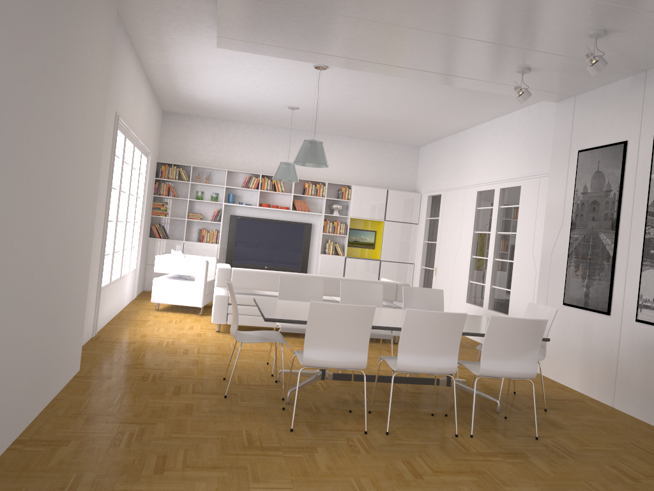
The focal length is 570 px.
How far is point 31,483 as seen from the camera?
2.84 meters

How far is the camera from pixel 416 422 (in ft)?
14.6

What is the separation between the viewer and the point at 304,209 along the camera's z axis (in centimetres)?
1139

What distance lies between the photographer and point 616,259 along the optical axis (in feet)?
18.8

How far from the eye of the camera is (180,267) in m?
8.52

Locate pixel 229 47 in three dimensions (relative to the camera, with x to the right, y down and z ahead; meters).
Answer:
(-1.06, -2.03, 6.18)

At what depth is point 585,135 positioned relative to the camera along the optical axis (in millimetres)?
6417

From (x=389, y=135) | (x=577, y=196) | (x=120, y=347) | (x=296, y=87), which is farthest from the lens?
(x=389, y=135)

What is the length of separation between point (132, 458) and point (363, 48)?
4323 mm

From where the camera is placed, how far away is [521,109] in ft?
26.8

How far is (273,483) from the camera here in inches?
123

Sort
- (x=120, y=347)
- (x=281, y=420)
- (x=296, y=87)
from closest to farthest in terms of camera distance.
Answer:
1. (x=281, y=420)
2. (x=120, y=347)
3. (x=296, y=87)

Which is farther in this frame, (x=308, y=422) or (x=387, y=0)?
(x=387, y=0)

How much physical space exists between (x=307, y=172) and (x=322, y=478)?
29.2 ft

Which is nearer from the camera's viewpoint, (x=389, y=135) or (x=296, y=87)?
(x=296, y=87)

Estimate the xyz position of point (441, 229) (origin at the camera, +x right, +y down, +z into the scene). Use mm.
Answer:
(2137, -71, 10615)

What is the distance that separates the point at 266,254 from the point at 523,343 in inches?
301

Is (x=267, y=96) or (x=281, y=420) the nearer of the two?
(x=281, y=420)

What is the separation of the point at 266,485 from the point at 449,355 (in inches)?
68.6

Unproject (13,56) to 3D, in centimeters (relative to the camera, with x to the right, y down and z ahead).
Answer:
(-150, -85, 272)

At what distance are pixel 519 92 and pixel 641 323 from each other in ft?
8.38

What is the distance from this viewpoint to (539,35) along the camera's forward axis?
496 cm

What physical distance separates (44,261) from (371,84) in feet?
17.2
